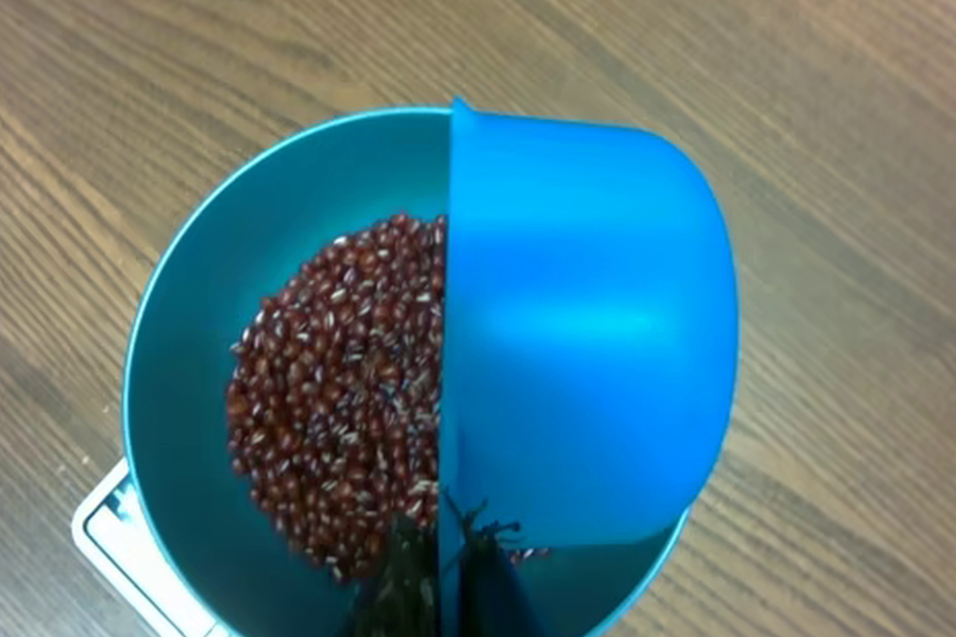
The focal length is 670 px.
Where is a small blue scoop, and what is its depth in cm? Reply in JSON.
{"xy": [592, 273], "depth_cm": 10.0}
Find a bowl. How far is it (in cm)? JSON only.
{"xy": [357, 170], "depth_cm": 22.5}
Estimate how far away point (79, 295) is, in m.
0.29
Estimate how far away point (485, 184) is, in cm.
10.2
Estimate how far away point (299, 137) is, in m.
0.20
